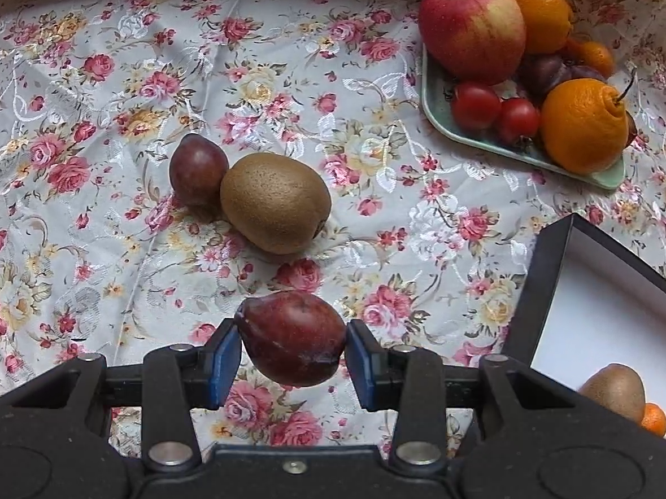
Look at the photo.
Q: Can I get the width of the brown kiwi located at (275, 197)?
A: 5.4 centimeters.
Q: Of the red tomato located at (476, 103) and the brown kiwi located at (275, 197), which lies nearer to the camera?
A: The brown kiwi.
